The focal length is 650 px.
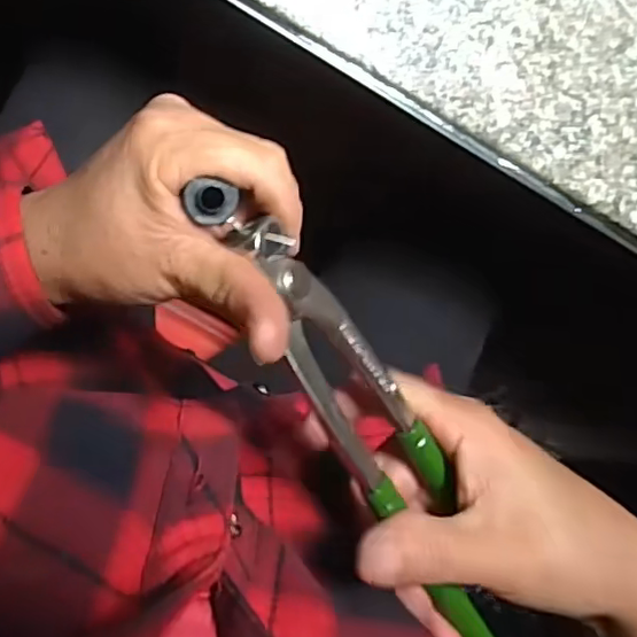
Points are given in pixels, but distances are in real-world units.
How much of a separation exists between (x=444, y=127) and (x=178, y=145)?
0.170 meters

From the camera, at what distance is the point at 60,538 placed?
0.200 meters

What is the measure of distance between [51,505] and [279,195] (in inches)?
4.85

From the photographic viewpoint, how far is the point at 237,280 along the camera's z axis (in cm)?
20.4

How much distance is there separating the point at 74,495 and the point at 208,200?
10.4 centimetres

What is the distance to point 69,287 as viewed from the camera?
227 millimetres

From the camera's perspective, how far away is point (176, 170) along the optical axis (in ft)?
0.679

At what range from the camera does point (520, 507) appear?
0.266 m

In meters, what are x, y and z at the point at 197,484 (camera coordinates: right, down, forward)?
(-0.046, 0.059, 0.248)

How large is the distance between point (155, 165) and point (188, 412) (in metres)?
0.114

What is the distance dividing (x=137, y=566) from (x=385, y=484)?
0.090 metres

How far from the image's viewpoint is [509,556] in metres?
0.250

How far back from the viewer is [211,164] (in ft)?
0.680

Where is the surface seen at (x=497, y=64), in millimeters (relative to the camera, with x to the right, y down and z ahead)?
(88, -130, 335)

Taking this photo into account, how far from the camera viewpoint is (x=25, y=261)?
228mm

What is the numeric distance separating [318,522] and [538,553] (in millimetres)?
81

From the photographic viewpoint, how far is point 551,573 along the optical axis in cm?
25.7

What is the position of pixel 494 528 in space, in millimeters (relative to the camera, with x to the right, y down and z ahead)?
(57, 69, 259)
